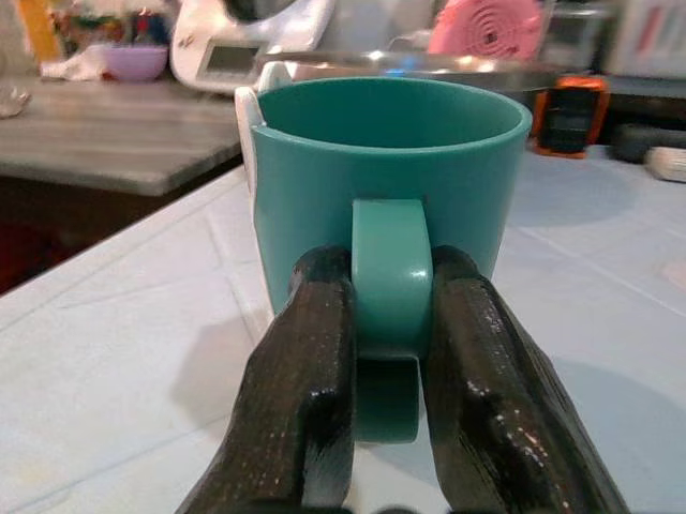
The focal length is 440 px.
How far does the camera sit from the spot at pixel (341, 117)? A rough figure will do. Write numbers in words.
Seventeen centimetres.
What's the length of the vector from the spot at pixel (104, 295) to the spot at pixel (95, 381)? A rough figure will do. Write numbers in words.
Seven centimetres.
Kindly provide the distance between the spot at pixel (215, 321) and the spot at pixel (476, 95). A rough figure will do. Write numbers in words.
Sixteen centimetres.
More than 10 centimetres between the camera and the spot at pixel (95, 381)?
Yes.
